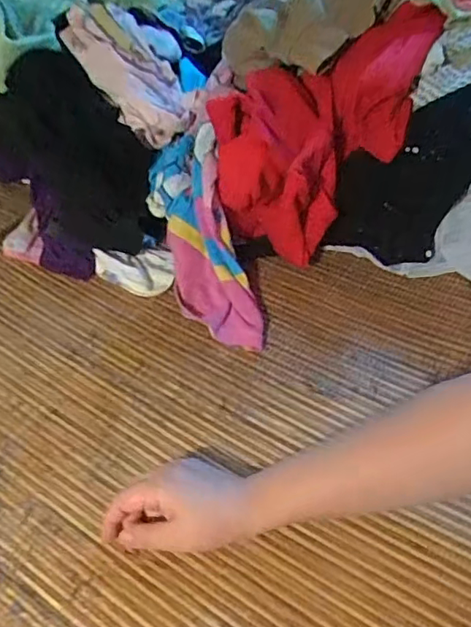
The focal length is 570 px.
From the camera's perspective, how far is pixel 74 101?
28.23 inches

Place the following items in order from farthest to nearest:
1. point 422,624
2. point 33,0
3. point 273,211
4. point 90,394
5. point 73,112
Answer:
point 33,0 > point 73,112 > point 273,211 > point 90,394 > point 422,624

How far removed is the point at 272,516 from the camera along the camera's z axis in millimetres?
443

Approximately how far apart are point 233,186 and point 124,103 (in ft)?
0.56

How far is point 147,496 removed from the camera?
447mm

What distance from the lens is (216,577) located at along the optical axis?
1.480ft

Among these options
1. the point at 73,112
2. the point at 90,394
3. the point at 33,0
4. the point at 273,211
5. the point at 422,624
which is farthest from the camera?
the point at 33,0

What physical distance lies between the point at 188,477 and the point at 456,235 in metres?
0.39

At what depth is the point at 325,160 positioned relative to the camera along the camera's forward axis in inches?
24.76

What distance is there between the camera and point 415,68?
631 millimetres

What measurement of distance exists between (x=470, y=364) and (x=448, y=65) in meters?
0.33

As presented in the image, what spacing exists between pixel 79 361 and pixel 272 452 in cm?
22.2

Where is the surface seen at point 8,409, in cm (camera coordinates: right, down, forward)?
(-22.1, 9.3, 55.4)

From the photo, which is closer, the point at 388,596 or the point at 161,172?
the point at 388,596

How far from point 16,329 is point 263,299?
0.27 metres

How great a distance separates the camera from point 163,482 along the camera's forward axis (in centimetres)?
45.8

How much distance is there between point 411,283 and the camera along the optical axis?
2.093 feet

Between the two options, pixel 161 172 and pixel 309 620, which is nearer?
pixel 309 620

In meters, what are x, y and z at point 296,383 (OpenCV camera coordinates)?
(0.060, 0.069, 0.559)

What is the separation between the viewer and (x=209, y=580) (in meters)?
0.45

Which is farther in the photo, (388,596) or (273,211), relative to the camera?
(273,211)

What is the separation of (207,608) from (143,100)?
528 millimetres

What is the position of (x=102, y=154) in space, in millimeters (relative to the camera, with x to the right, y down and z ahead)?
(-159, -190, 681)
